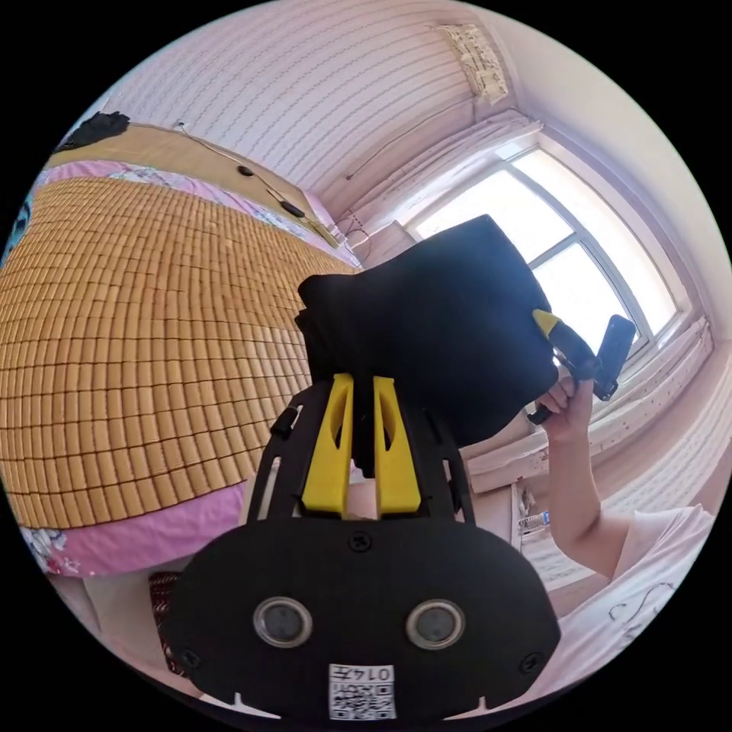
- Find which of the spot at column 209, row 292 and the spot at column 258, row 273 lies farther from the camera.
- The spot at column 258, row 273.
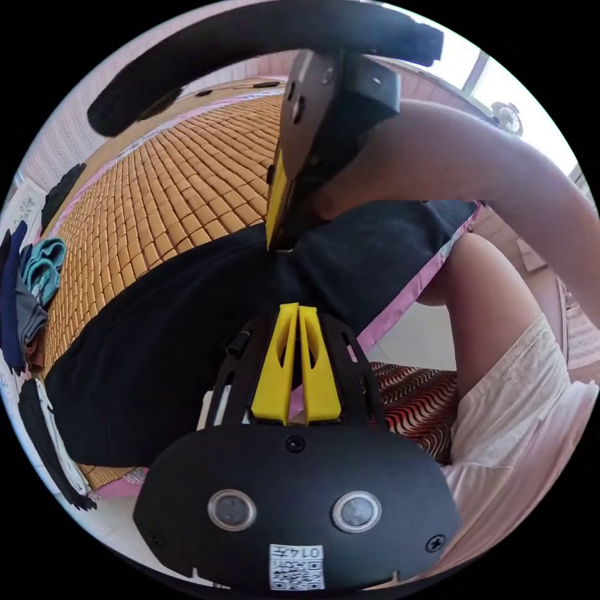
- Find which of the spot at column 173, row 172 and the spot at column 415, row 317 lies farther from the camera.
- The spot at column 415, row 317.
